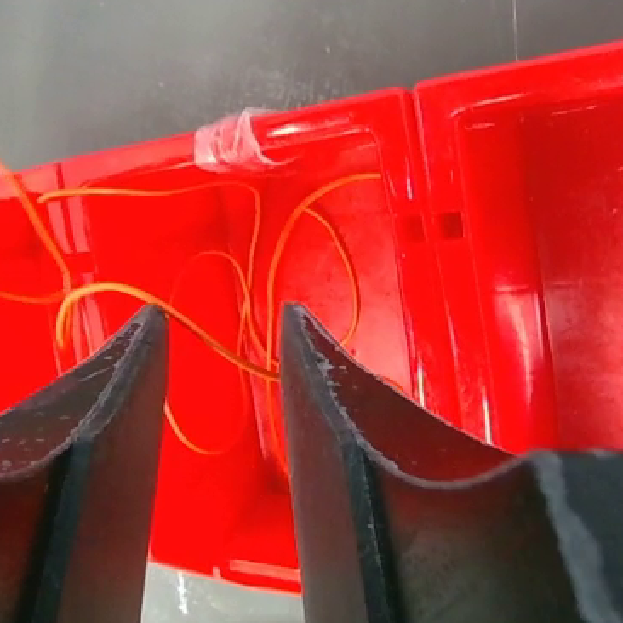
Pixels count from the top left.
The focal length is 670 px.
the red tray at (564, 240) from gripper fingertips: 12.8 cm
